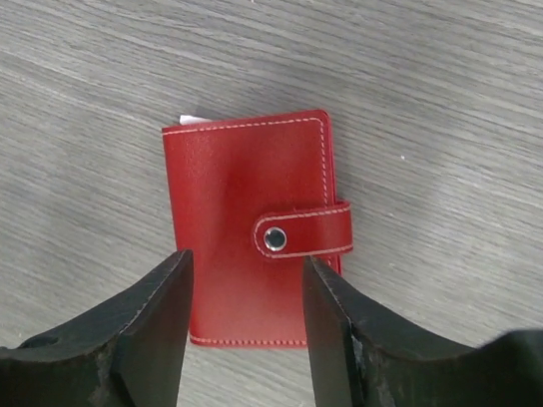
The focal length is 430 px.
Prompt: With the gripper opened to 100 mm, will the small red wallet near (260, 214) fit between the fingers? Answer yes or no.
Response: Yes

Prompt: Report the depth value at the small red wallet near (260, 214). I need it in mm.
Response: 189 mm

